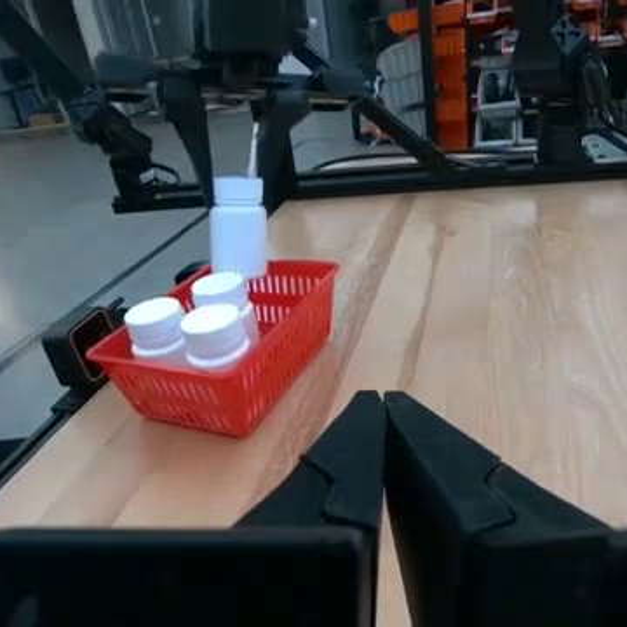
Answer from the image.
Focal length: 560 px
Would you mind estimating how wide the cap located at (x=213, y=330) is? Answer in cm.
3.5 centimeters wide.
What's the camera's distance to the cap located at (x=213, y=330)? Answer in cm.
It's roughly 32.9 centimeters from the lens.
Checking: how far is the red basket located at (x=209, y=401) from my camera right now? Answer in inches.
Somewhere near 13.1 inches.
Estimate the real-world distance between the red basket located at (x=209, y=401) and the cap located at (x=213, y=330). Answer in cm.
Estimated: 4.2 centimeters.
